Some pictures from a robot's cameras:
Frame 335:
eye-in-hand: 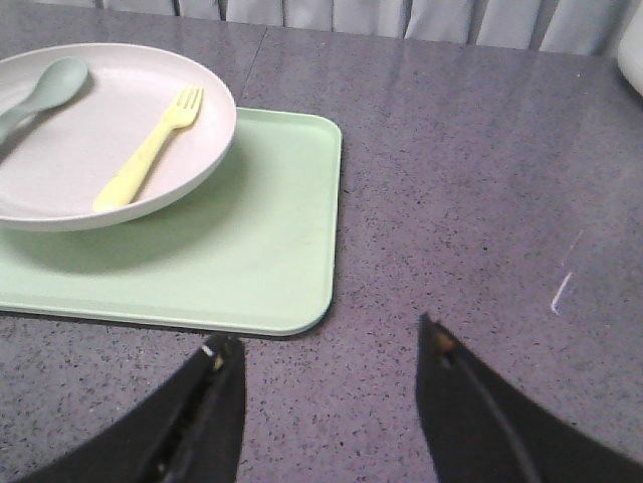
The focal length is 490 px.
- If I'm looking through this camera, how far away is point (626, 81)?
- 0.638 m
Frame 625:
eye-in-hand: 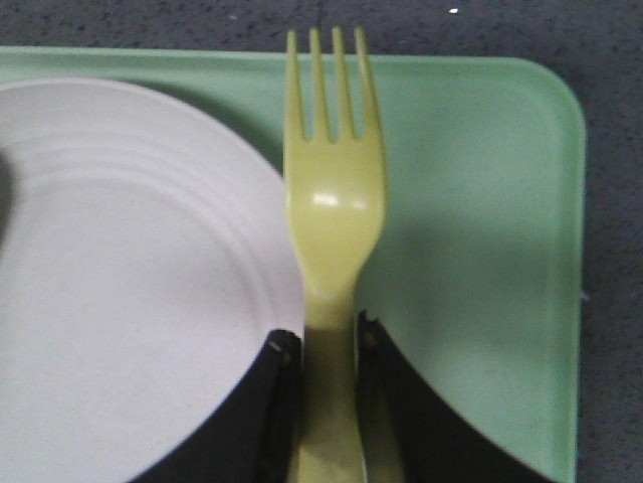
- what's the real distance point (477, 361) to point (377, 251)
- 0.065 m
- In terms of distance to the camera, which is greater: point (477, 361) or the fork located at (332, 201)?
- Point (477, 361)
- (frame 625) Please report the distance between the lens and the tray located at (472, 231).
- 0.221 m
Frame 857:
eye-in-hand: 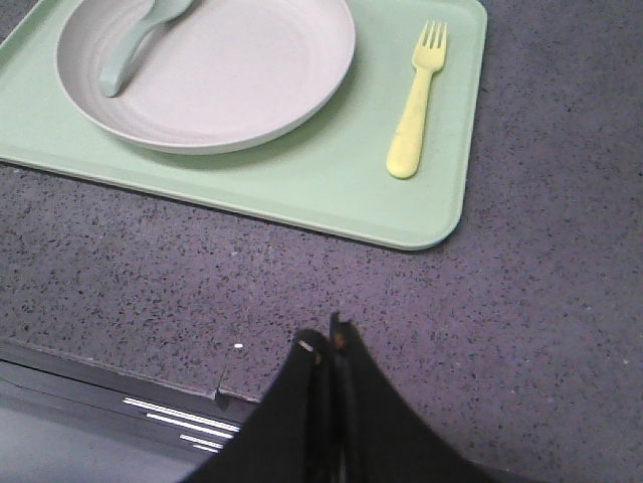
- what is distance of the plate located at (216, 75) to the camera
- 0.399 m
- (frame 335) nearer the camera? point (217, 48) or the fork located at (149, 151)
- The fork located at (149, 151)
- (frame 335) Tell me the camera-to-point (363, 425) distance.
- 0.283 m
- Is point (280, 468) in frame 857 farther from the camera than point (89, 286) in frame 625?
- No
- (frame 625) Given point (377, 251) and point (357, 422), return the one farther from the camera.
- Point (377, 251)
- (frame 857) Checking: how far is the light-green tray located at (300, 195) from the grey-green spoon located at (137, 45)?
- 0.184 m
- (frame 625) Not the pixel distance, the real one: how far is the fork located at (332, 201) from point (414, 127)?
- 0.122 m
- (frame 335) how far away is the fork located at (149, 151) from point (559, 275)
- 0.346 m
